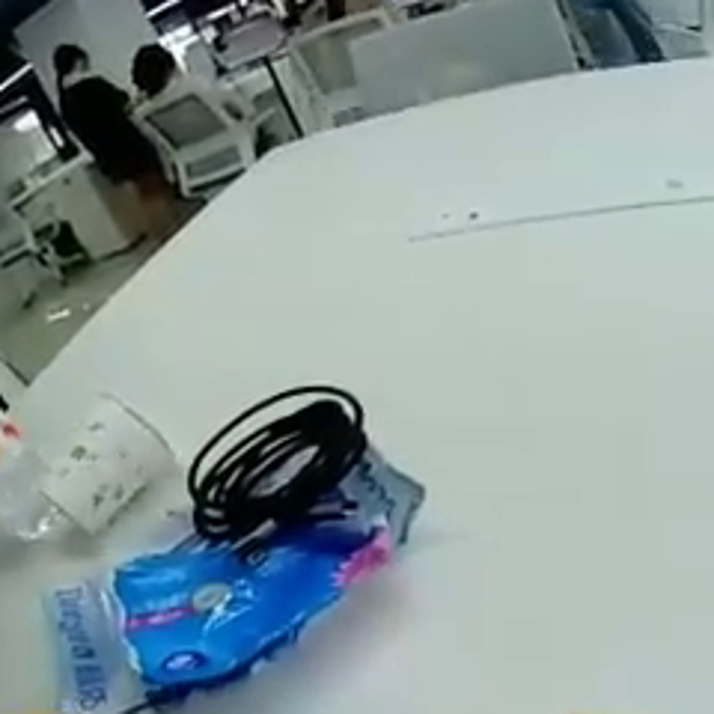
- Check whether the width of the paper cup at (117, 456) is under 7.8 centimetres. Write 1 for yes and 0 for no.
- 1
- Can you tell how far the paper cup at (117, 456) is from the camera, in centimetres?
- 38.2 centimetres
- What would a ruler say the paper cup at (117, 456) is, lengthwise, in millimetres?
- 75 millimetres
